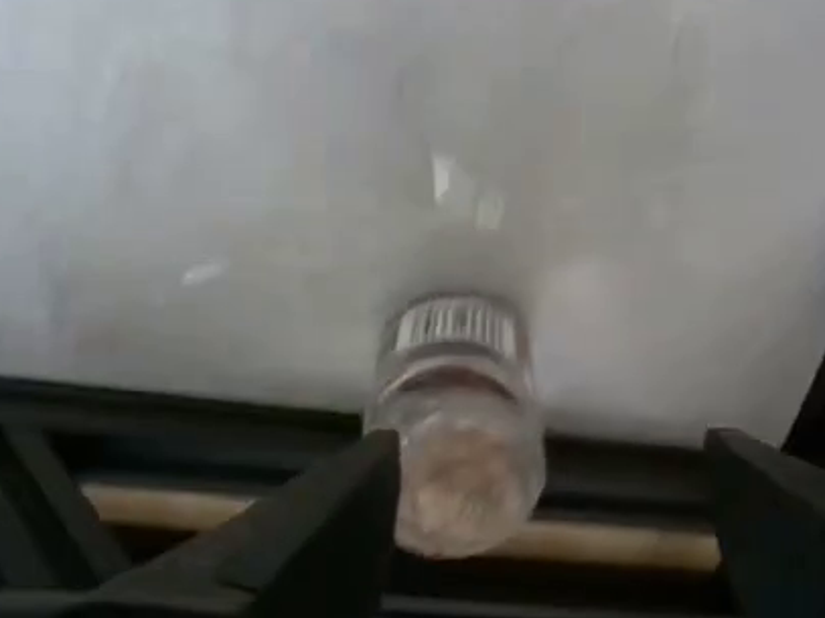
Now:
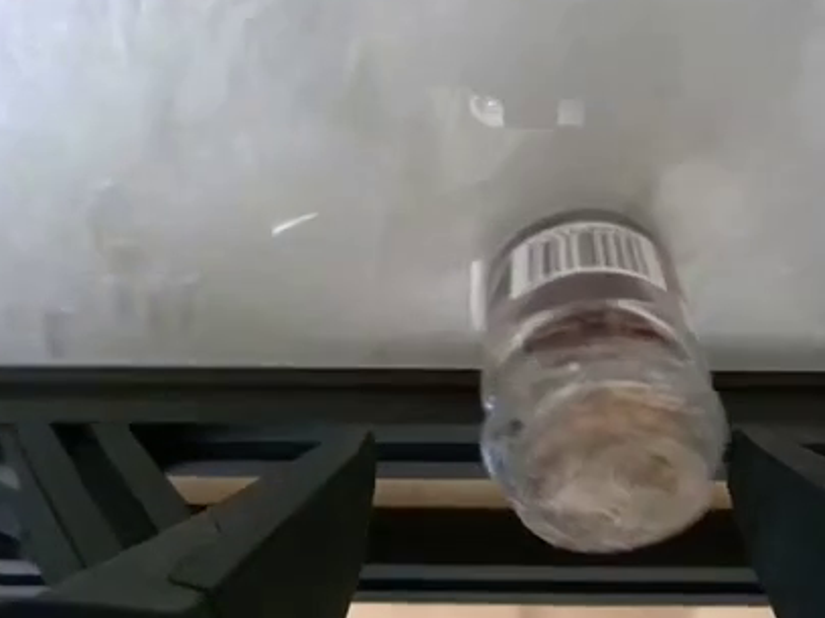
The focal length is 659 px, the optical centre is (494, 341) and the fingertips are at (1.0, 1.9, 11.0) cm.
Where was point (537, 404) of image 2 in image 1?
[406, 431]
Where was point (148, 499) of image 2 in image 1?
[61, 503]
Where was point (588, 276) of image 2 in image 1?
[458, 339]
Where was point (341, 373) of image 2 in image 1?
[242, 406]
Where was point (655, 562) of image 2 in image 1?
[507, 599]
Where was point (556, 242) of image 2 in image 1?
[437, 310]
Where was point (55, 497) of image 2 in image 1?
out of view
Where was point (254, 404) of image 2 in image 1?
[161, 423]
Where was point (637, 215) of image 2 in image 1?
[511, 301]
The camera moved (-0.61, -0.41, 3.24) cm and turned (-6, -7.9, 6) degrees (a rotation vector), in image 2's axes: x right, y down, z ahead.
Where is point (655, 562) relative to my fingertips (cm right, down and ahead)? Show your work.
Same point in image 1: (507, 599)
Lens distortion: small
Corrected for the turn = (507, 599) rotated by (6, 7.9, -6) degrees = (620, 518)
Disparity in y = 518 − 562 = -44 px
Pixels from centre = 518 − 341 = 177 px
Depth = (focal length × move down − pixels from centre × move ahead) / disparity = (659 × (-0.41) − 177 × 3.24) / (-44) = (-270.19 − 573.48) / (-44) = -843.67 / (-44) = 19.2 cm
Right of the camera = (x − centre x) × depth / focal length = (655 − 494) × 19.2 / 659 = 4.7 cm
Down from the camera = (y − centre y) × depth / focal length = (562 − 341) × 19.2 / 659 = 6.4 cm
Offset = (right, down, depth) − fingertips = (4.7, 6.4, 19.2) − (1.0, 1.9, 11.0) = (3.7, 4.5, 8.2) cm
Between the fingers? no
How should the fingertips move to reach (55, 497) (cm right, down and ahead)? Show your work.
Same point in image 1: out of view, so can't triangulate
Depth by eye ≈ 14.3 cm
Right of the camera = (x − centre x) × depth / focal length = (55 − 494) × 14.3 / 659 = -9.5 cm
Down from the camera = (y − centre y) × depth / focal length = (497 − 341) × 14.3 / 659 = 3.4 cm
Offset = (right, down, depth) − fingertips = (-9.5, 3.4, 14.3) − (1.0, 1.9, 11.0) = (-10.5, 1.5, 3.3) cm
Between the fingers? no
